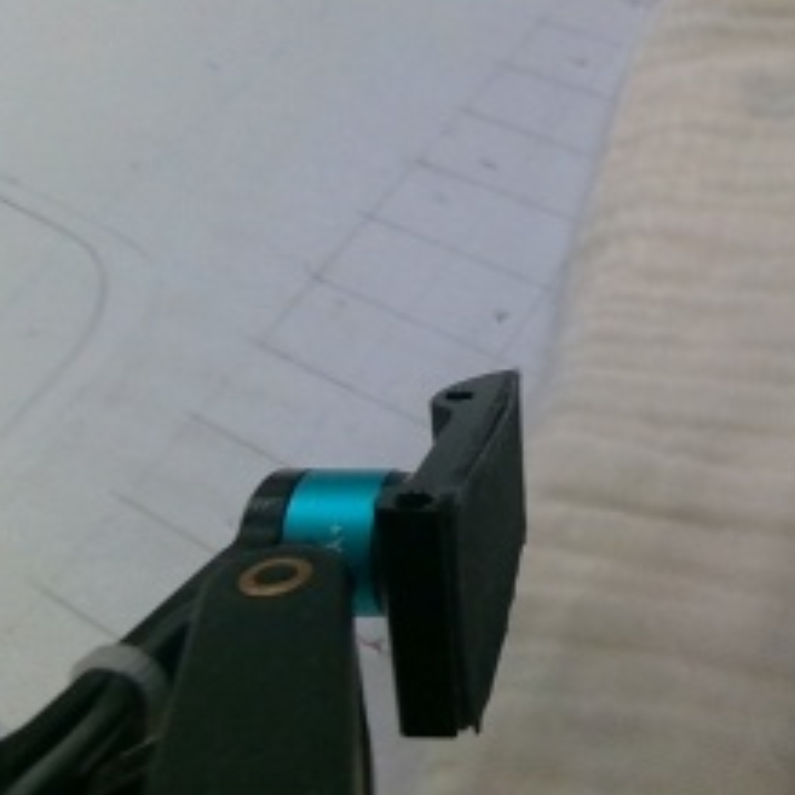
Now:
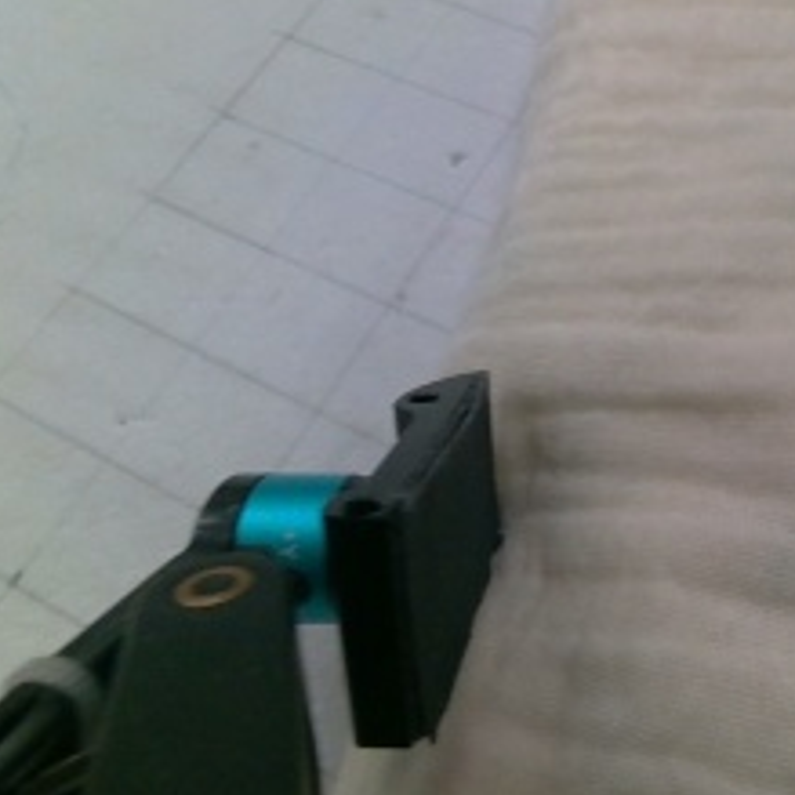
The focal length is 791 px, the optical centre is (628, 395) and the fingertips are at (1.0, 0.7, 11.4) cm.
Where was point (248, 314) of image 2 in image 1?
[333, 439]
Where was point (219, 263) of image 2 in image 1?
[310, 397]
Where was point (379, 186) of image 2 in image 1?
[439, 338]
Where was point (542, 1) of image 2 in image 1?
[577, 193]
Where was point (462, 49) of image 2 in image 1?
[508, 228]
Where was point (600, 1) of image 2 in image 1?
[634, 201]
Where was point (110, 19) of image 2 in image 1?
[230, 199]
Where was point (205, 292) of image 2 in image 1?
[299, 421]
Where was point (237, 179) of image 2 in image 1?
[326, 330]
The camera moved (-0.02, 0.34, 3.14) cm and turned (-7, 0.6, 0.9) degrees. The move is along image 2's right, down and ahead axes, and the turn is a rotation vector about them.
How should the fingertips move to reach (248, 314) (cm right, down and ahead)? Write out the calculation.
Match in image 1: (333, 439)
Lens distortion: small
Without the rotation = (333, 439) rotated by (7, -0.6, -0.9) degrees = (323, 347)
Disparity in x = 323 - 248 = 75 px
Pixels from centre = 323 - 628 = -305 px
Depth = (focal length × move right - pixels from centre × move ahead) / disparity = (791 × (-0.02) - (-305) × 3.14) / 75 = (-15.82 - (-957.7)) / 75 = 941.88 / 75 = 12.6 cm
Right of the camera = (x - centre x) × depth / focal length = (248 - 628) × 12.6 / 791 = -6.1 cm
Down from the camera = (y - centre y) × depth / focal length = (314 - 395) × 12.6 / 791 = -1.3 cm
Offset = (right, down, depth) - fingertips = (-6.1, -1.3, 12.6) - (1.0, 0.7, 11.4) = (-7.1, -2.0, 1.2) cm
Would the fingertips close on that exact spot? no
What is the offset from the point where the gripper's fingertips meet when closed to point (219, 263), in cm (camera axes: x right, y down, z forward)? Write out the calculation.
Match in image 1: (310, 397)
Lens distortion: small
Without the rotation = (310, 397) rotated by (7, -0.6, -0.9) degrees = (297, 305)
Disparity in x = 297 - 219 = 78 px
Pixels from centre = 297 - 628 = -331 px
Depth = (focal length × move right - pixels from centre × move ahead) / disparity = (791 × (-0.02) - (-331) × 3.14) / 78 = (-15.82 - (-1039.34)) / 78 = 1023.52 / 78 = 13.1 cm
Right of the camera = (x - centre x) × depth / focal length = (219 - 628) × 13.1 / 791 = -6.8 cm
Down from the camera = (y - centre y) × depth / focal length = (263 - 395) × 13.1 / 791 = -2.2 cm
Offset = (right, down, depth) - fingertips = (-6.8, -2.2, 13.1) - (1.0, 0.7, 11.4) = (-7.8, -2.9, 1.7) cm
Would the fingertips close on that exact spot? no
